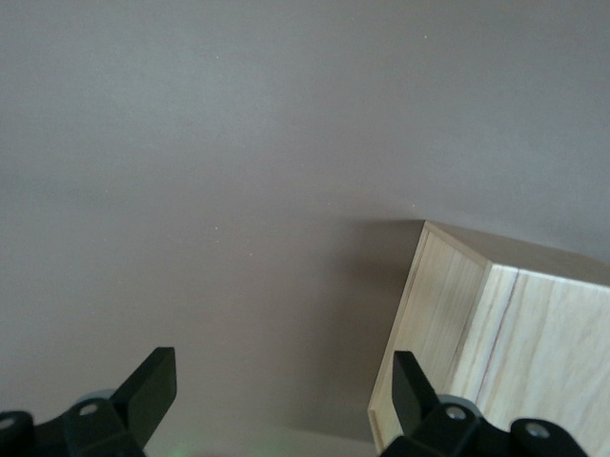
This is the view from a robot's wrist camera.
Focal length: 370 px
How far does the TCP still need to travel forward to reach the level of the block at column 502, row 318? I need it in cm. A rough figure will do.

20 cm.

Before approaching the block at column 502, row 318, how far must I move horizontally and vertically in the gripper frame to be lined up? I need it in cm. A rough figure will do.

Right 21 cm and down 4 cm.

